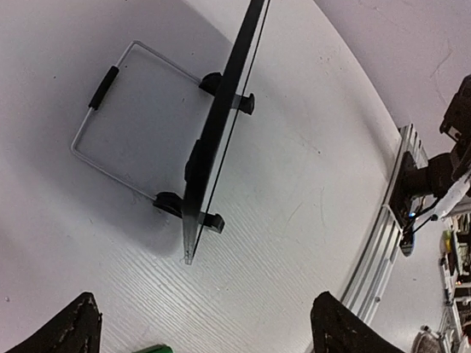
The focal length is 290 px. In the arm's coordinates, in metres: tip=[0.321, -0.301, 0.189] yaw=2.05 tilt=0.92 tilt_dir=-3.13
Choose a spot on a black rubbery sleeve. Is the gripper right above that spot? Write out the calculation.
Black rubbery sleeve: pixel (103, 88)
Spot straight below the gripper: (109, 275)
Gap right in the image ≈ -0.028 m
Gap up in the image ≈ 0.182 m
Image right, in the arm's axes = (cos(yaw), sin(yaw)) = (cos(2.05), sin(2.05)) = (-0.461, 0.887)
Image up, in the arm's axes = (-sin(yaw), cos(yaw)) = (-0.887, -0.461)
Move = gap right × image right + gap up × image up = -0.028 × (-0.461, 0.887) + 0.182 × (-0.887, -0.461) = (-0.149, -0.109) m
New position = tip + move = (0.321, -0.301) + (-0.149, -0.109) = (0.172, -0.410) m
Distance to move = √((-0.149)² + (-0.109)²) = 0.185 m
Lined up (within 0.02 m)? 0.185 ≥ 0.02, so no
